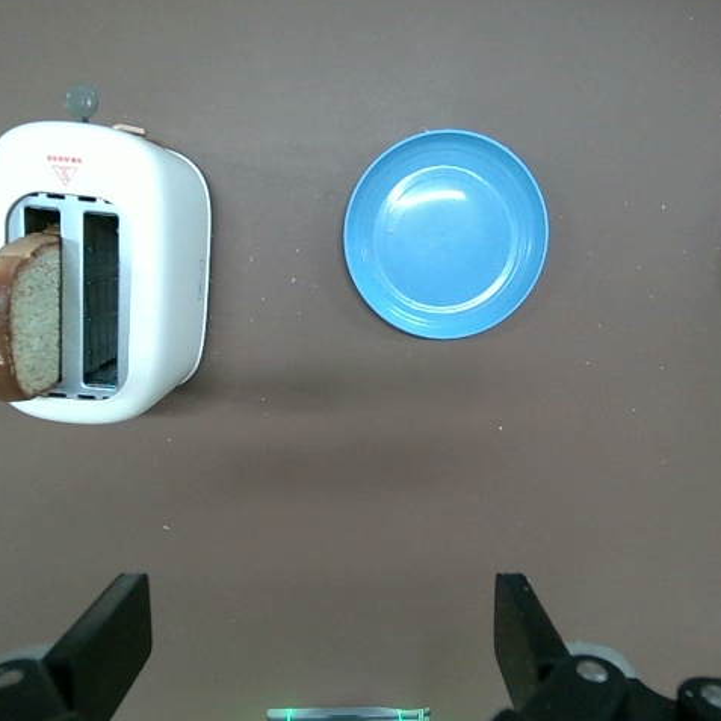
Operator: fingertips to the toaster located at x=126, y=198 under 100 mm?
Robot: nope
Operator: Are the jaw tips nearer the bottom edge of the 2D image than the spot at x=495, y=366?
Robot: Yep.
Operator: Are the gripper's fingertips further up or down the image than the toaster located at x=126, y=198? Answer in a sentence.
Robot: In the image, the gripper's fingertips appear further down.
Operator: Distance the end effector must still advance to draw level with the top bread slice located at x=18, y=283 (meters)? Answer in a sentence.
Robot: Looking down the gripper's axis, the fingertips are behind the top bread slice located at x=18, y=283 by 0.210 m.
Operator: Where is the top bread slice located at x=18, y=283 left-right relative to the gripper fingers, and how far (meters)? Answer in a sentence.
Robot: To line the gripper up with the top bread slice located at x=18, y=283, it needs to move 0.206 m left.
